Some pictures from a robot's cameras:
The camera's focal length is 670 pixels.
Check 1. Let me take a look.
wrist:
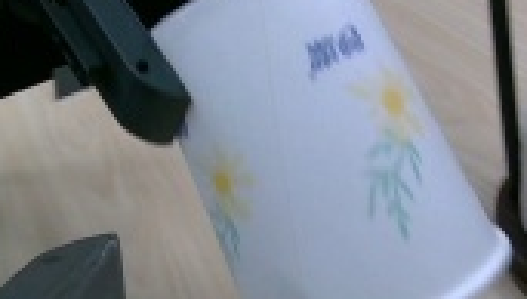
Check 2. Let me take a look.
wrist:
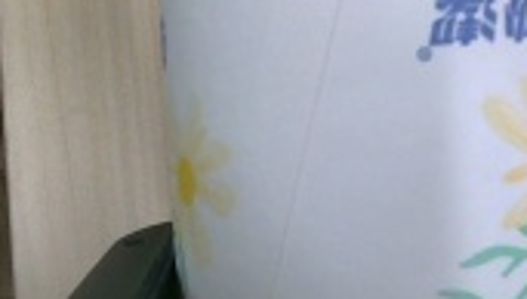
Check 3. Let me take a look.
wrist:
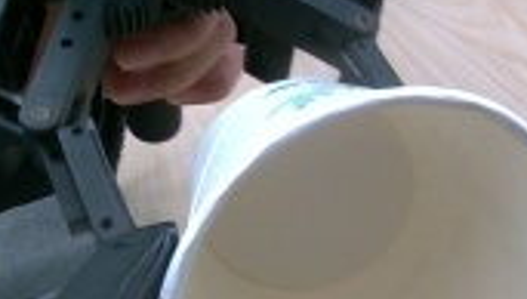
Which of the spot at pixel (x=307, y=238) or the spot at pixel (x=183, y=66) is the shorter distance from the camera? the spot at pixel (x=307, y=238)
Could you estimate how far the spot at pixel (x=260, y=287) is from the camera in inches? 6.3 inches
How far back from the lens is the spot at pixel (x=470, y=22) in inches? 16.5 inches
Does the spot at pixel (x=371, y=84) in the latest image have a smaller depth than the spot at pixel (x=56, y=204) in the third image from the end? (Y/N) Y
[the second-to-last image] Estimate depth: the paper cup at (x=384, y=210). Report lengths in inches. 2.2 inches
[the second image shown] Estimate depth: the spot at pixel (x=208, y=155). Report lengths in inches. 2.6 inches
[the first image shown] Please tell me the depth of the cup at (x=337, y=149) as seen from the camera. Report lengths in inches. 5.6 inches
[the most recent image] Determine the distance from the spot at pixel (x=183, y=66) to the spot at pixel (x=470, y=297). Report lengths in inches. 6.1 inches
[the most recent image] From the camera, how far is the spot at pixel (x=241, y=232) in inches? 6.3 inches
